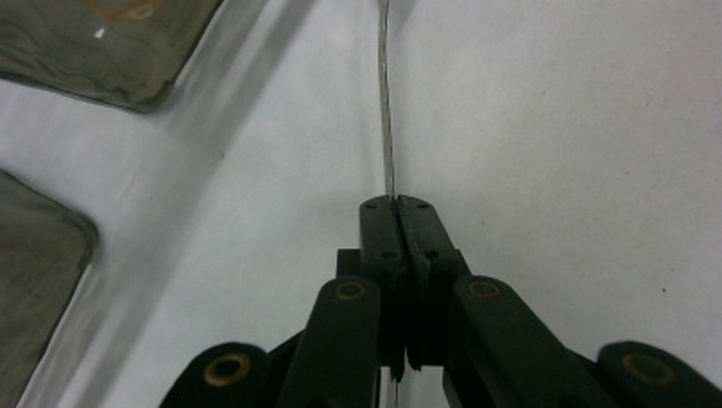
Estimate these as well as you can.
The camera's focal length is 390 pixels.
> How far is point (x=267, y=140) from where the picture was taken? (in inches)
4.7 inches
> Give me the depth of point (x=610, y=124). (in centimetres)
11.0 centimetres
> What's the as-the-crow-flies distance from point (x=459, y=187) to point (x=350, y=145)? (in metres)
0.035 metres
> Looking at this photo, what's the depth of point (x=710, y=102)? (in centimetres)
10.7 centimetres
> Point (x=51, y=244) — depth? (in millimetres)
110 millimetres
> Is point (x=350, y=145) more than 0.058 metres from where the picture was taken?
yes
